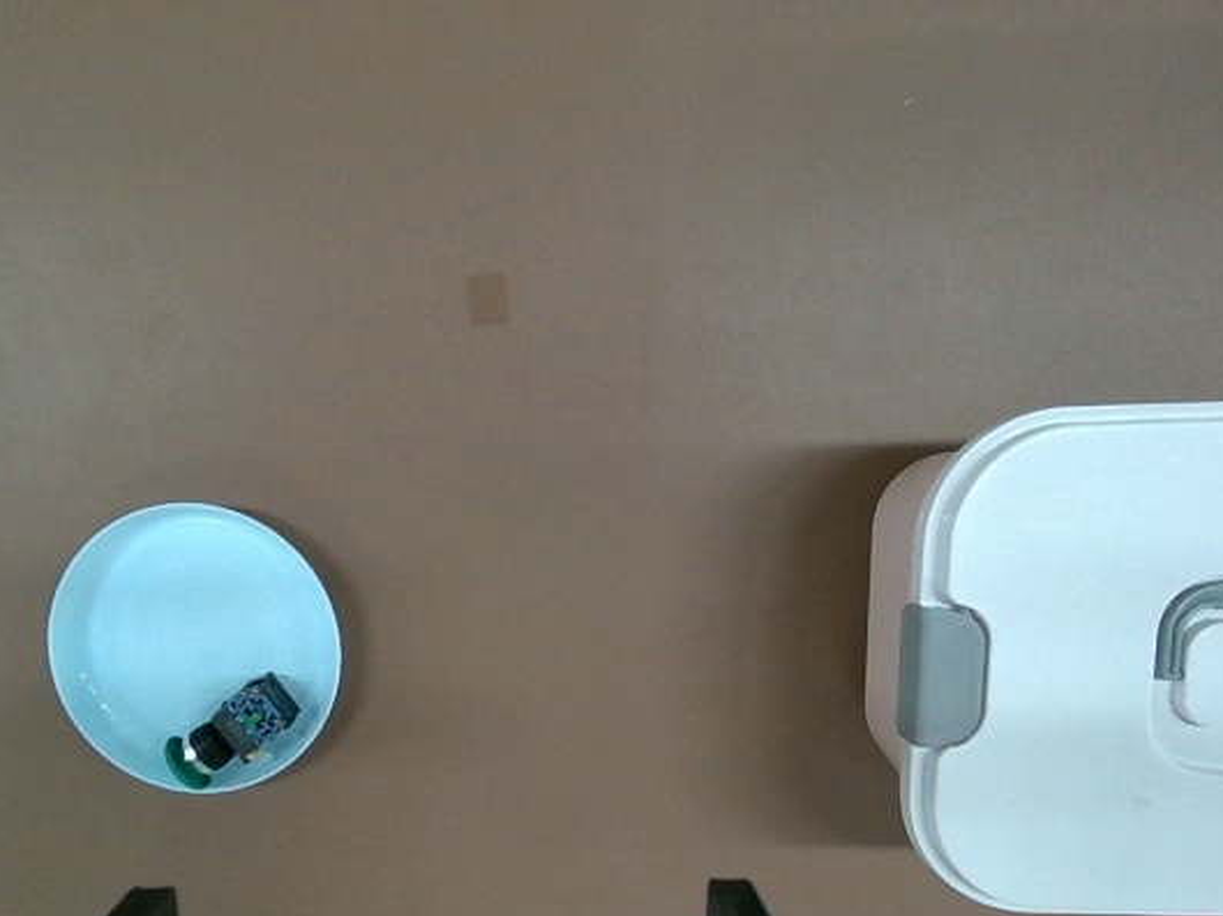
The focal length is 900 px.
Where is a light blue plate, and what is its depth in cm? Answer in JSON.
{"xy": [141, 635], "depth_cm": 57.0}
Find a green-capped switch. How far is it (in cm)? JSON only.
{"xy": [241, 727], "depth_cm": 54.3}
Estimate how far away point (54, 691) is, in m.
0.58
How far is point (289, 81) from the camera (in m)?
0.52
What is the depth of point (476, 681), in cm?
56.6
